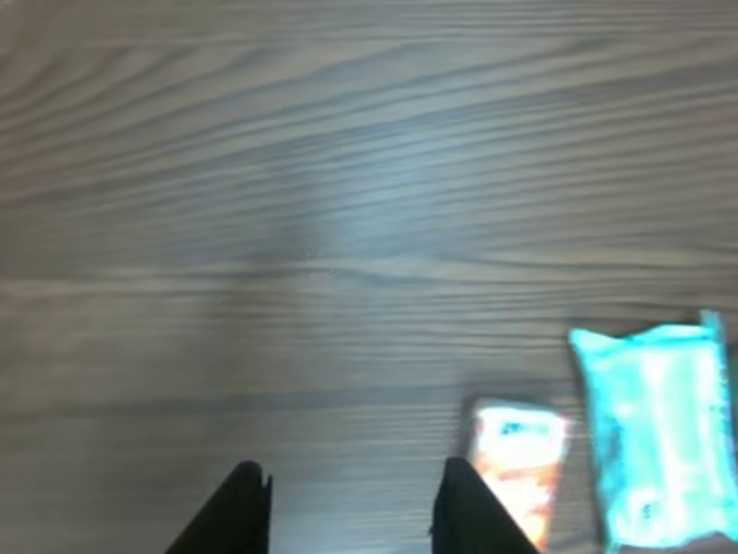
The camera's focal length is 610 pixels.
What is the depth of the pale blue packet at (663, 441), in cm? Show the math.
Real span ~ 12.0 cm
Endpoints: (646, 330), (679, 544)
Span in the image = sqrt((679 - 646)**2 + (544 - 330)**2) = 217 px
Distance = focal length * real span / span in the image = 610 * 12.0 / 217 = 33.7 cm
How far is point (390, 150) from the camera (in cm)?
33.9
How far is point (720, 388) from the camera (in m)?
0.329
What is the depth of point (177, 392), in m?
0.334
